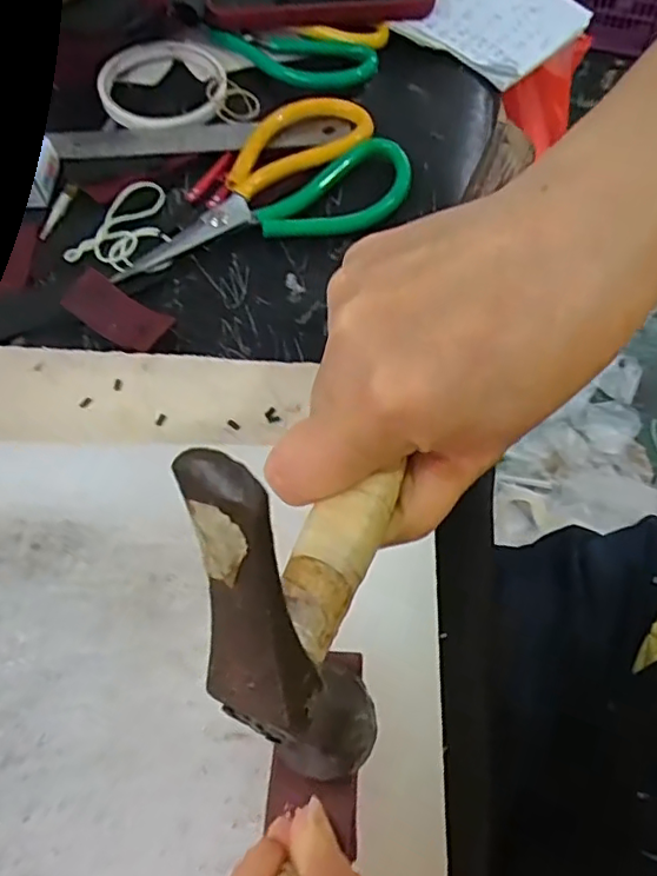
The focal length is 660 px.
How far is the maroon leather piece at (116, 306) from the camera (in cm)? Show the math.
Opposite edges: (70, 286), (158, 341)
True size ~ 5.6 cm
Size in the image = sqrt((158 - 70)**2 + (341 - 286)**2) = 104 px
Distance = focal length * true size / size in the image = 660 * 5.6 / 104 = 35.5 cm
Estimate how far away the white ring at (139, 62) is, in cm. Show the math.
Opposite edges: (96, 85), (227, 85)
True size ~ 9.0 cm
Size in the image = 227 - 96 = 131 px
Distance = focal length * true size / size in the image = 660 * 9.0 / 131 = 45.3 cm
